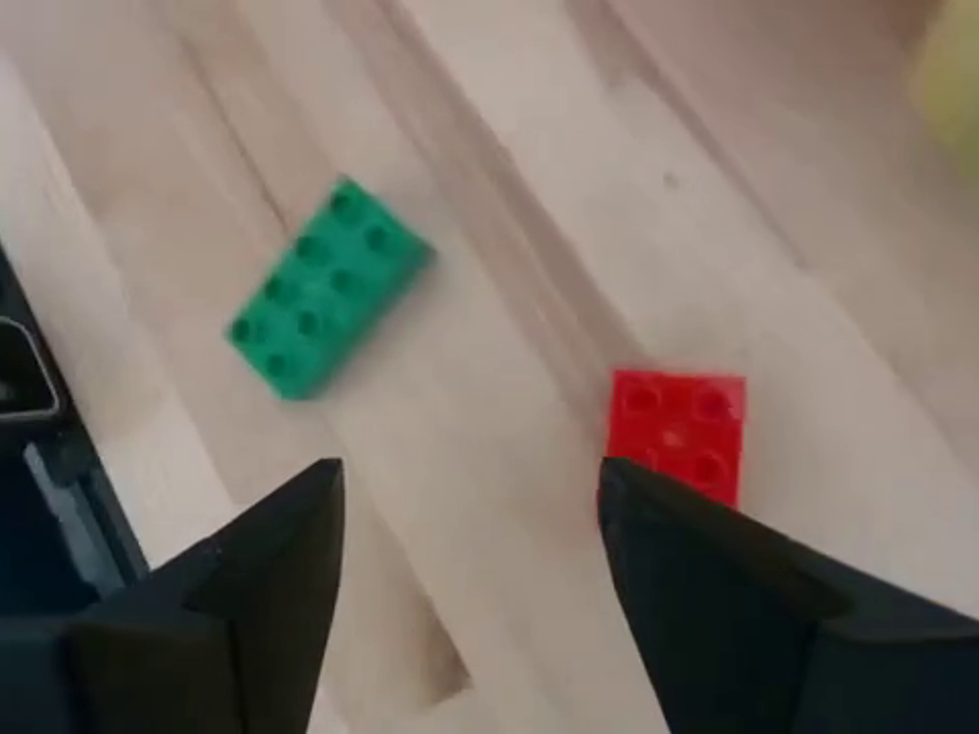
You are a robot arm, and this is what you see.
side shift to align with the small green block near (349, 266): Left: 1.1 inches
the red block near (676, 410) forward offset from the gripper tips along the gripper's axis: 2.2 inches
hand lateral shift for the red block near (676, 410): Right: 2.3 inches
